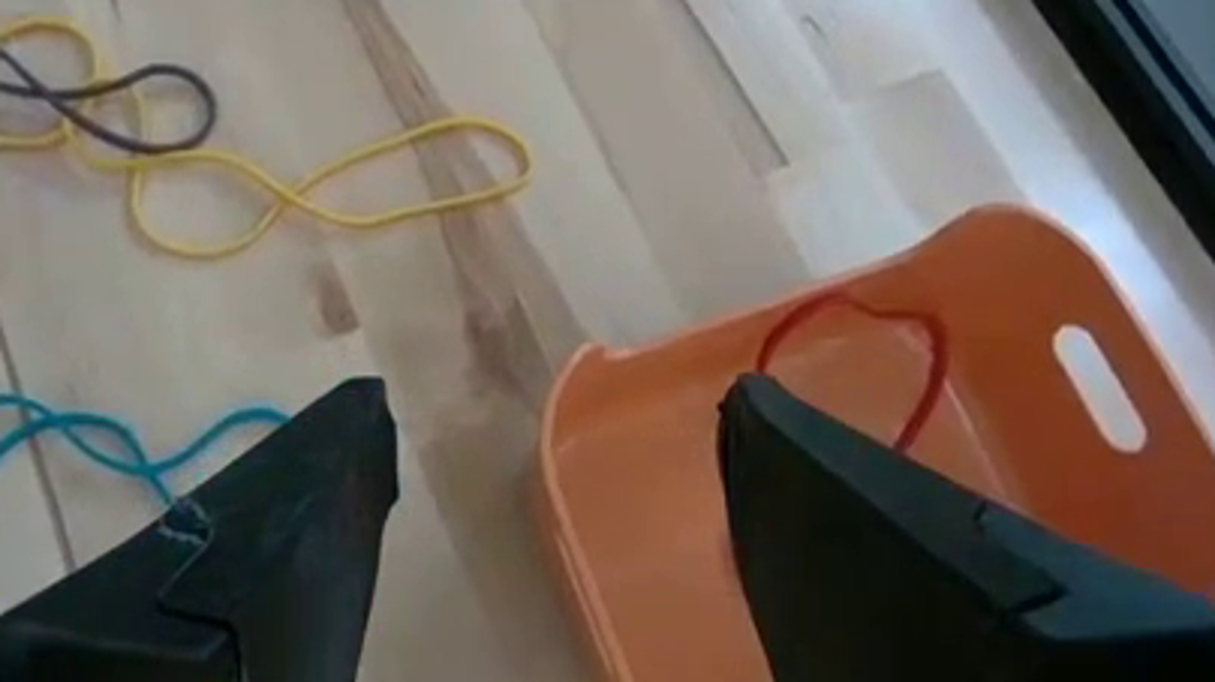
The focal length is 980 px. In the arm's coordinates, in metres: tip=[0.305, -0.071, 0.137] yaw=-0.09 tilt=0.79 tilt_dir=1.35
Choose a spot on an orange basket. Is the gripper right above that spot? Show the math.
Orange basket: pixel (1002, 280)
Spot straight below the gripper: (442, 571)
Offset right in the image ~ 0.142 m
Offset up in the image ~ 0.071 m
Image right, in the arm's axes = (cos(yaw), sin(yaw)) = (cos(-0.09), sin(-0.09)) = (0.996, -0.090)
Image up, in the arm's axes = (-sin(yaw), cos(yaw)) = (0.090, 0.996)
Move = offset right * image right + offset up * image up = 0.142 * (0.996, -0.090) + 0.071 * (0.090, 0.996) = (0.148, 0.058) m
New position = tip + move = (0.305, -0.071) + (0.148, 0.058) = (0.453, -0.013) m
Distance to move = sqrt(0.148**2 + 0.058**2) = 0.159 m
Lined up (within 0.02 m)? 0.159 >= 0.02, so no
